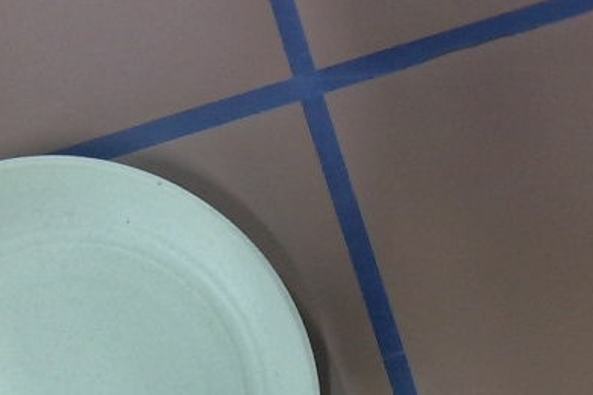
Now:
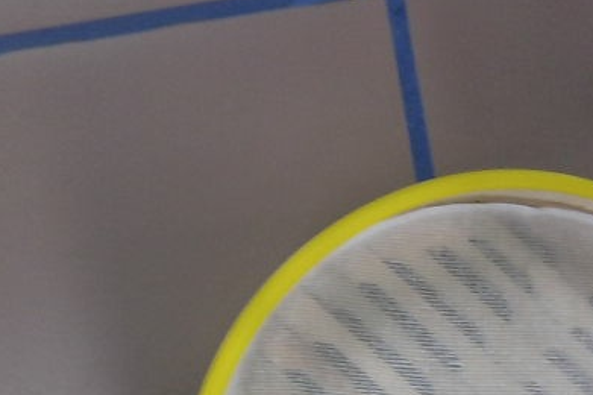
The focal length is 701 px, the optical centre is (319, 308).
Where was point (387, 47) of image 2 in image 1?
out of view
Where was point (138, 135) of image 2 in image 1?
[587, 135]
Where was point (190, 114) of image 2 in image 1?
out of view
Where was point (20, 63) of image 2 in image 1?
[448, 67]
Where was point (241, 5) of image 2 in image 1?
out of view
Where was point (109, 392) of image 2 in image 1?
out of view
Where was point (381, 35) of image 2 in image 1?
out of view
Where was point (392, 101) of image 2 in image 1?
out of view
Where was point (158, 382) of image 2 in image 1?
out of view
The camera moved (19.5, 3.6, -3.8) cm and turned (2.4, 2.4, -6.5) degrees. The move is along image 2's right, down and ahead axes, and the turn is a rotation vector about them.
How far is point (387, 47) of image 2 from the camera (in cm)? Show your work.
In image 1: out of view, so can't triangulate
Depth by eye: about 35.2 cm
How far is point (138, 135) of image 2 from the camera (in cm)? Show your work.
In image 1: (587, 135)
Lens distortion: small
With the camera's turn undone = (587, 135) rotated by (-2.4, -2.4, 6.5) degrees = (568, 197)
Parallax in x = 568 - 138 = 430 px
Pixels from centre = 568 - 319 = 249 px
Depth = (focal length * move right - pixels from centre * move ahead) / parallax = (701 * 19.5 - 249 * (-3.8)) / 430 = (13669.5 - (-946.2)) / 430 = 14615.7 / 430 = 34.0 cm
